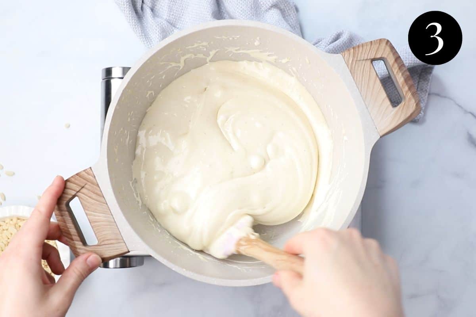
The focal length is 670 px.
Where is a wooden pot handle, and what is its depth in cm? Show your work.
Position in the image: (375, 87)
Endpoints: (362, 43), (402, 125)
Apparent size = √((402 - 362)² + (125 - 43)²) = 91 px
Physical size ≈ 8.6 cm
Depth = focal length · physical size / apparent size = 670 · 8.6 / 91 = 63.3 cm
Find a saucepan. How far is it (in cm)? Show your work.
Position in the image: (252, 42)
Endpoints: (57, 219), (406, 68)
Apparent size = √((406 - 57)² + (219 - 68)²) = 380 px
Physical size ≈ 37.7 cm
Depth = focal length · physical size / apparent size = 670 · 37.7 / 380 = 66.5 cm
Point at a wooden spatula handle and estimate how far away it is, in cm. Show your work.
Position in the image: (269, 254)
Endpoints: (237, 242), (304, 268)
Apparent size = √((304 - 237)² + (268 - 242)²) = 72 px
Physical size ≈ 6.4 cm
Depth = focal length · physical size / apparent size = 670 · 6.4 / 72 = 59.6 cm
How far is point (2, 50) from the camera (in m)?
0.786
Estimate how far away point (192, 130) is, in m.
0.741
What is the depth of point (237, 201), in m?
0.721
